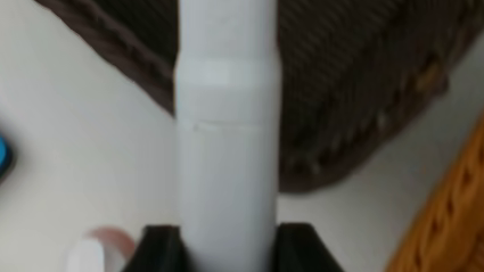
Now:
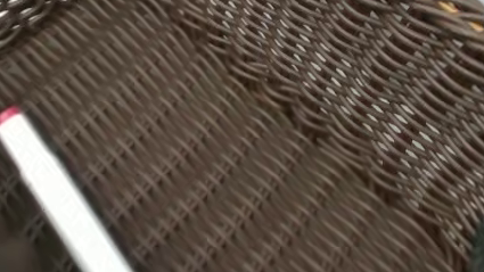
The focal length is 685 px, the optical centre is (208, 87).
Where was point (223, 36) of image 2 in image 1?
out of view
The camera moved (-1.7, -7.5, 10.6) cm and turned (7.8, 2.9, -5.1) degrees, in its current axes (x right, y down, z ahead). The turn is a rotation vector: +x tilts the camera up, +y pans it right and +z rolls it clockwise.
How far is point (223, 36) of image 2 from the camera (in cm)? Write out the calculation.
In image 1: out of view, so can't triangulate
Depth ≈ 36.9 cm
